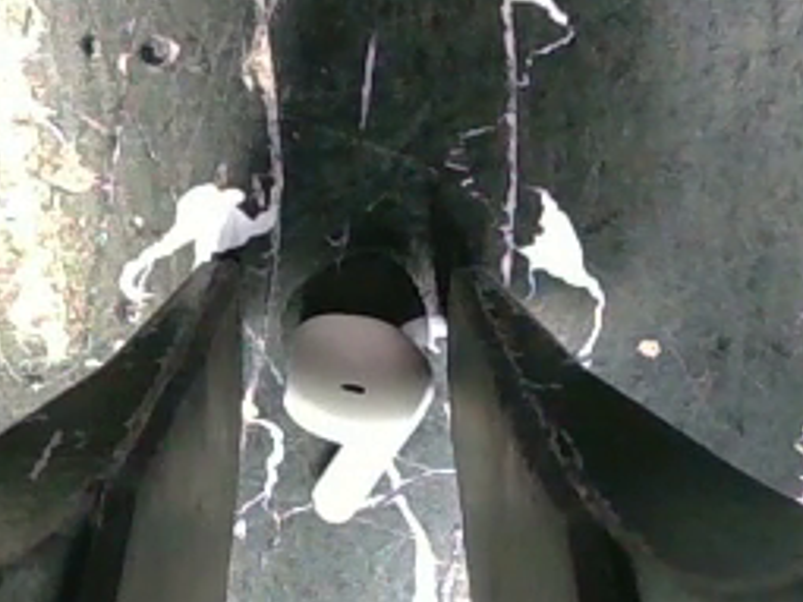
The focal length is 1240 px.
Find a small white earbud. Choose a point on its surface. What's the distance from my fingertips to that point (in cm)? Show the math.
Where the fingertips would meet: at (337, 297), depth: about 14.9 cm
Small white earbud: at (357, 376), depth: about 14.6 cm
Ahead = object depth - fingertip depth = 14.6 - 14.9 = -0.3 cm
Right of the fingertips: about 0.2 cm
Down from the fingertips: about 0.9 cm
Distance = sqrt(ahead^2 + right^2 + down^2) = sqrt((-0.3)^2 + 0.2^2 + 0.9^2) = 1.0 cm
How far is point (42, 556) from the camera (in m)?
0.066
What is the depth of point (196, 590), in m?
0.107
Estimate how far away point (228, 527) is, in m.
0.129
